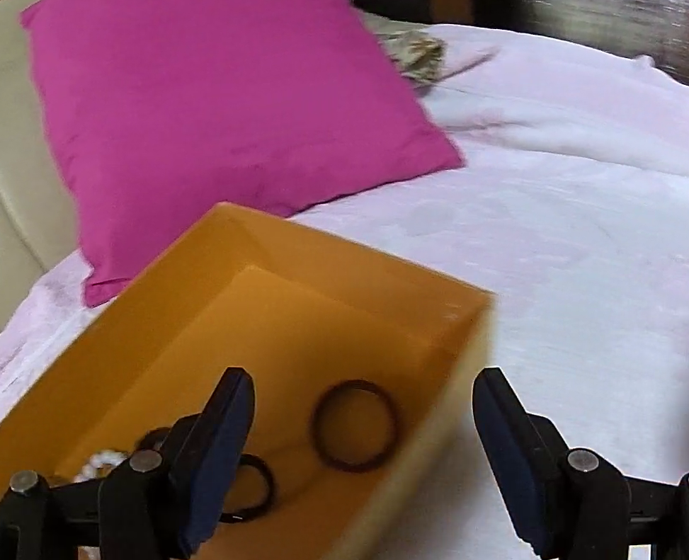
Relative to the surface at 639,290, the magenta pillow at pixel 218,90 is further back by 7.6 centimetres.
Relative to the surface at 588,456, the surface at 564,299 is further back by 19.5 centimetres.
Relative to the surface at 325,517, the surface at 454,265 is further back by 12.3 centimetres.
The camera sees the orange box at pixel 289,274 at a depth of 30.2 centimetres.
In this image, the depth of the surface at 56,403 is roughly 22.4 centimetres.
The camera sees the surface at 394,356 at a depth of 24.6 centimetres.
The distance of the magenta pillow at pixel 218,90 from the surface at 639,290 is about 37.0 centimetres.
